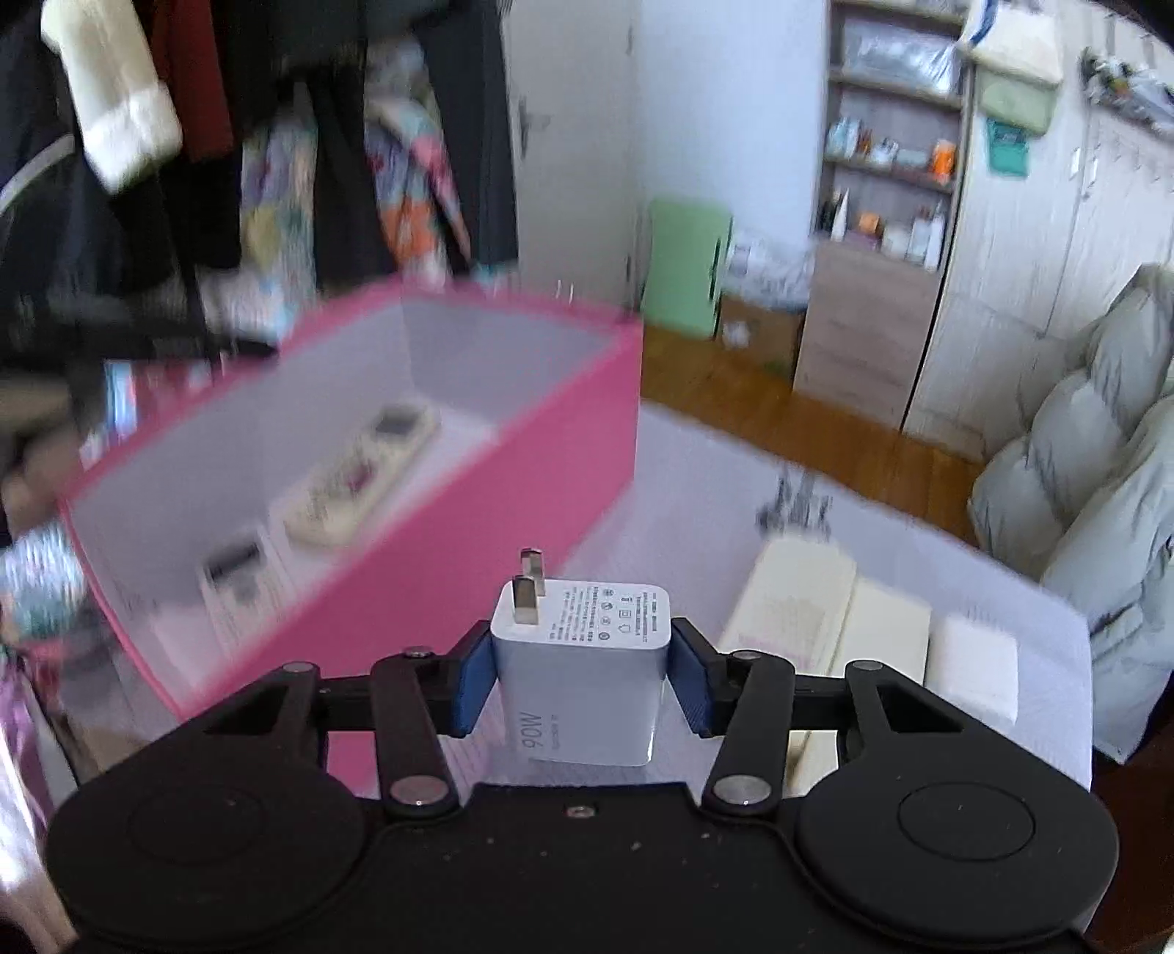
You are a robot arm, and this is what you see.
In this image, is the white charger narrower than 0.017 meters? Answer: No.
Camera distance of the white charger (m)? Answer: 0.118 meters.
